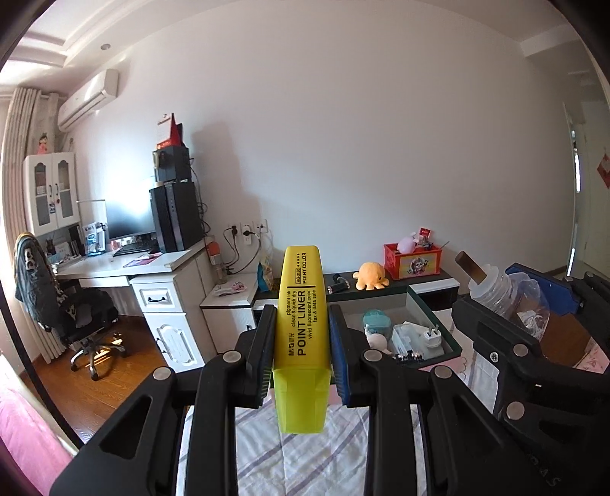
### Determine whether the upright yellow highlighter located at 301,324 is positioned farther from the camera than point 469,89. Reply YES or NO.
NO.

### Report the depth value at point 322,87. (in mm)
1208 millimeters.

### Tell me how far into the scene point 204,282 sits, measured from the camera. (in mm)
1265 millimeters.

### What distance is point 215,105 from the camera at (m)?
1.243 meters.

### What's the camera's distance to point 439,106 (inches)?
47.0 inches.

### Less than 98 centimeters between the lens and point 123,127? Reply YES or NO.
NO.

